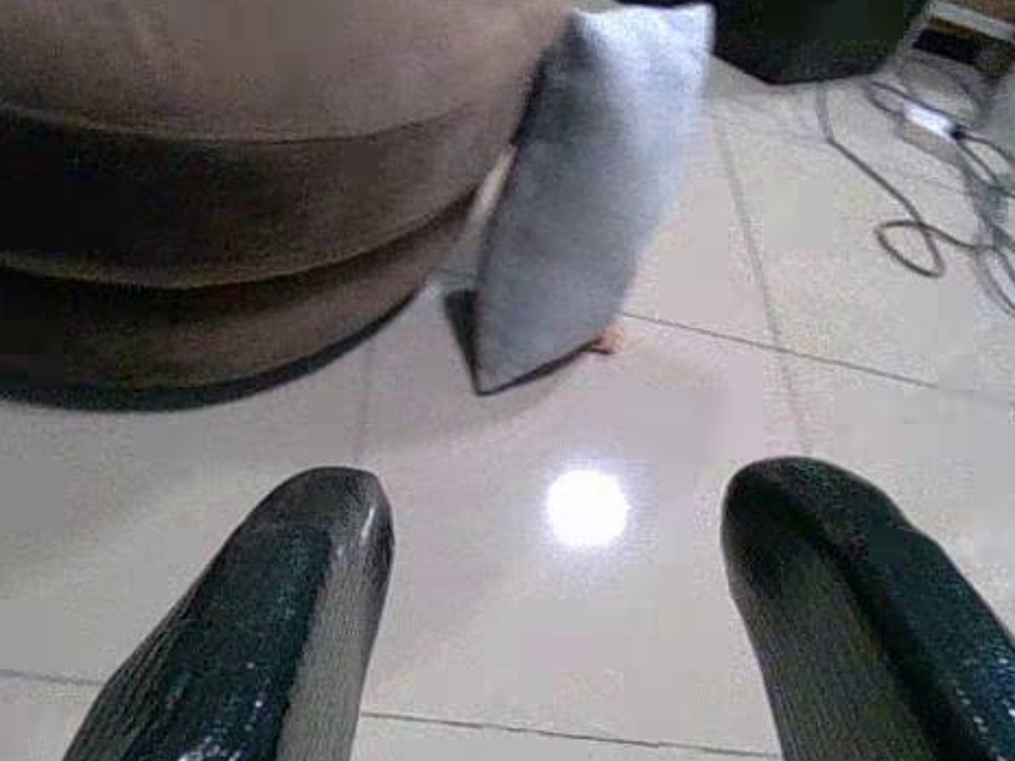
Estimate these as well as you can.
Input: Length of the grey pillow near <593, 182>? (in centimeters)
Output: 39.7 cm
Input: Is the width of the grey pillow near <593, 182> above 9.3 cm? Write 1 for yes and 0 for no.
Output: 1
